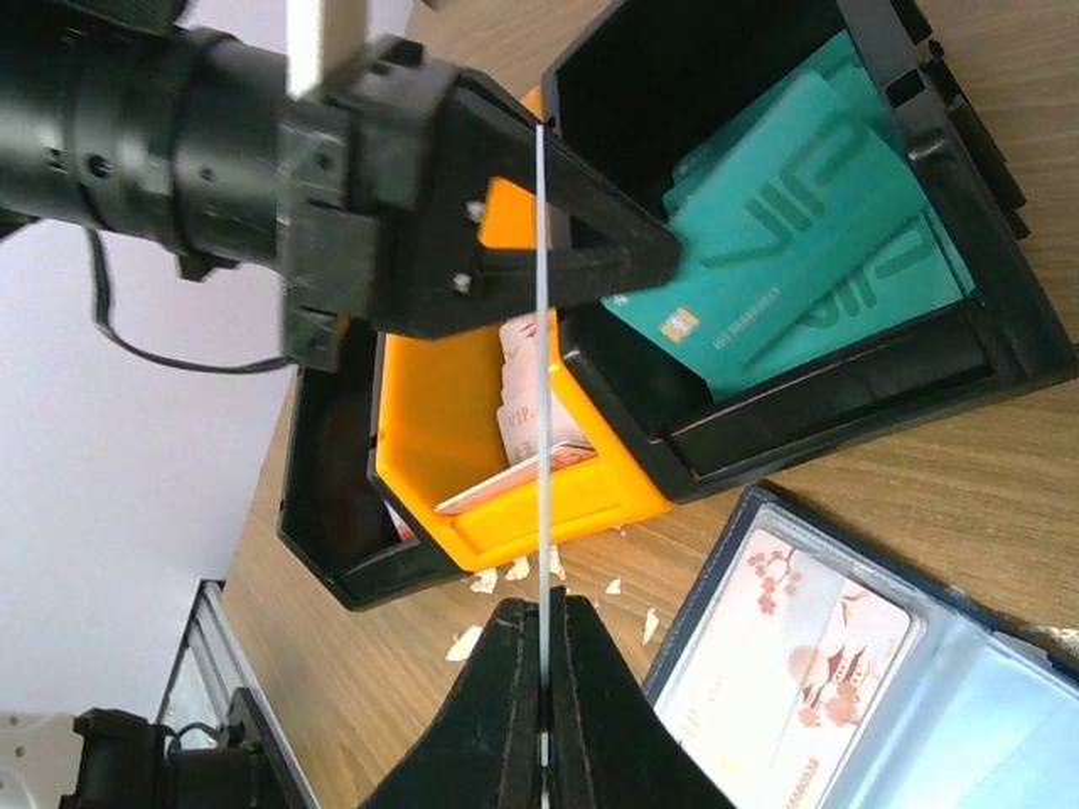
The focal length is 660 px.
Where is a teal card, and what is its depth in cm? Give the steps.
Position in the image: (811, 192)
Opposite edges: (666, 349), (871, 130)
Size in pixels = √((871 - 666)² + (349 - 130)²) = 300 px
Real size ≈ 8.4 cm
Depth = focal length × real size / size in pixels = 660 × 8.4 / 300 = 18.5 cm
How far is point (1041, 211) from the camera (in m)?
0.189
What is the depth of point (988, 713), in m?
0.160
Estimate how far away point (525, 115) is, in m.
0.182
